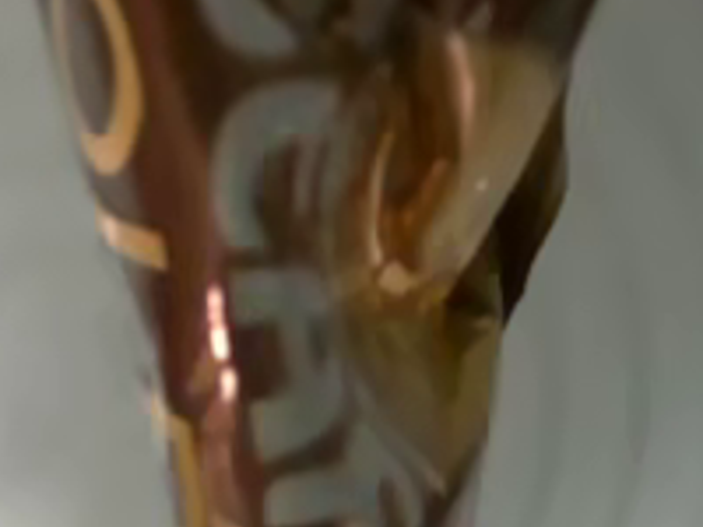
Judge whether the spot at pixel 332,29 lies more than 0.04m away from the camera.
Yes.

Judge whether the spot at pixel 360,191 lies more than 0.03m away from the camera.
Yes.

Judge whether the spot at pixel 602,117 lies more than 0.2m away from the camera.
No.

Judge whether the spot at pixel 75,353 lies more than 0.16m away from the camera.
No.

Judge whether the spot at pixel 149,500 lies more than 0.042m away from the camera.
Yes.

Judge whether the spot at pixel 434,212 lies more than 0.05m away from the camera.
Yes.

